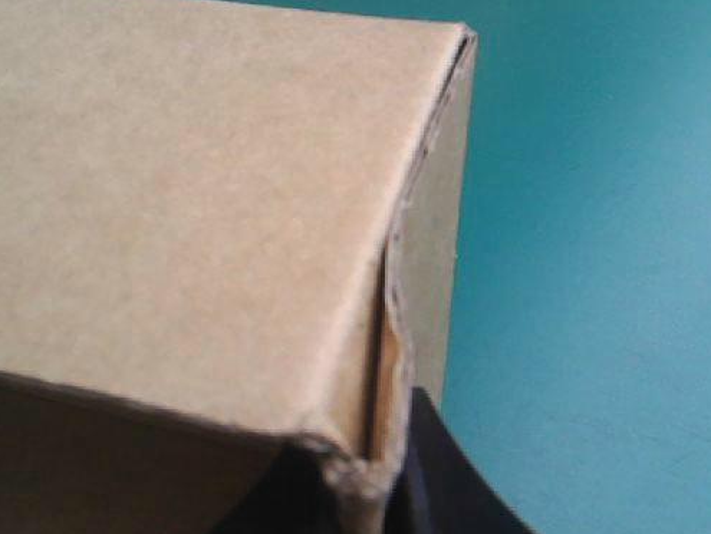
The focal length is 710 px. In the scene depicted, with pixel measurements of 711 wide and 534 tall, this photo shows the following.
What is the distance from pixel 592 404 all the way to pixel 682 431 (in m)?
0.033

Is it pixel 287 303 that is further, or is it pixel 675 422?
pixel 675 422

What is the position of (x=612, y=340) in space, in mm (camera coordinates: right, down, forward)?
(105, 30, 290)

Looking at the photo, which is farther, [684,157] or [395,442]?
[684,157]

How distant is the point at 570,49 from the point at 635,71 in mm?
37

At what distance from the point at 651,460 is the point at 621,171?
0.143 meters

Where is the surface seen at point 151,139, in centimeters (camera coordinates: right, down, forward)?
(-3.3, -2.0, 11.4)

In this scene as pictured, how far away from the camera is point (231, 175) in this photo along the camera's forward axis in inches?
4.26

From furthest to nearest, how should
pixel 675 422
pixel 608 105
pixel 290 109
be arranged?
pixel 608 105
pixel 675 422
pixel 290 109

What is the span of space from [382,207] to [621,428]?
0.668 ft

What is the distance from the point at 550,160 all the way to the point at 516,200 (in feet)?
0.105

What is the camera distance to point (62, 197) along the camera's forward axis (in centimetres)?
10.7

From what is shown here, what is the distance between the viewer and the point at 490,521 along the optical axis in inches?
3.16

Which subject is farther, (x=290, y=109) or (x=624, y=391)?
(x=624, y=391)

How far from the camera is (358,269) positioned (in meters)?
0.096

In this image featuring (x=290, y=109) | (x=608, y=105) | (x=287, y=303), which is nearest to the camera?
(x=287, y=303)

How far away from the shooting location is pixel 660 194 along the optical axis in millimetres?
332

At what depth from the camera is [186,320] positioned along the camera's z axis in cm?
9.1

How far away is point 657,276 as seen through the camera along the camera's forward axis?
307 mm

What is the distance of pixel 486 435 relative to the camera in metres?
0.271

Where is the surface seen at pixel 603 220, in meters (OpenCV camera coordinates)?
(0.114, -0.022, 0.326)

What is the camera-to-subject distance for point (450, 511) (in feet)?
0.270
